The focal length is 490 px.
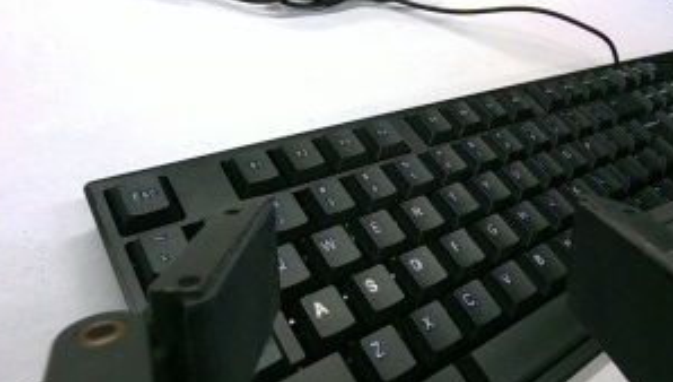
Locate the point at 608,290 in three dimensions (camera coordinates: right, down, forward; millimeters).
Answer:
(48, 18, 82)

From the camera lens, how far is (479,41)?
0.330 meters

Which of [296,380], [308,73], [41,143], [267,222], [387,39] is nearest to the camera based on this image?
[267,222]

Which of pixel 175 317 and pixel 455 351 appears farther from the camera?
pixel 455 351

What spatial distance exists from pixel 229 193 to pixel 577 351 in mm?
131

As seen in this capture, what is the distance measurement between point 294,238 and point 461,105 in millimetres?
113

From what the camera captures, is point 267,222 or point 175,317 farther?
point 267,222

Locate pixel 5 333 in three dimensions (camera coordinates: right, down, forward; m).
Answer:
(-0.092, 0.040, 0.146)

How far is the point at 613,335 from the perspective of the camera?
0.081 m

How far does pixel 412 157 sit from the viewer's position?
7.79 inches

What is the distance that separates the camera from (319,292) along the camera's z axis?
5.92 inches

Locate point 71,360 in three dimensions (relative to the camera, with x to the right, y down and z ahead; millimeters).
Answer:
(-33, 21, 64)

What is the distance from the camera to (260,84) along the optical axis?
247 millimetres

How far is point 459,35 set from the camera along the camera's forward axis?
33.0 centimetres

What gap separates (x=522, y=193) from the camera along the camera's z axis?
0.660 ft

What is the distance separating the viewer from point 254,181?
17.2 centimetres

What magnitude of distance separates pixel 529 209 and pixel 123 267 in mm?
148

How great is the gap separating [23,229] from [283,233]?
85mm

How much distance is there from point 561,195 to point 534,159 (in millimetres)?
22

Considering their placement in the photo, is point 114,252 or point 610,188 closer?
point 114,252

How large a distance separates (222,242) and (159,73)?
0.176 meters

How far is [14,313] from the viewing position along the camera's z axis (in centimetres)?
15.1

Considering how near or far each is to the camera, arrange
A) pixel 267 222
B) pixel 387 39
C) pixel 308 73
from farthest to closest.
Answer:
pixel 387 39
pixel 308 73
pixel 267 222
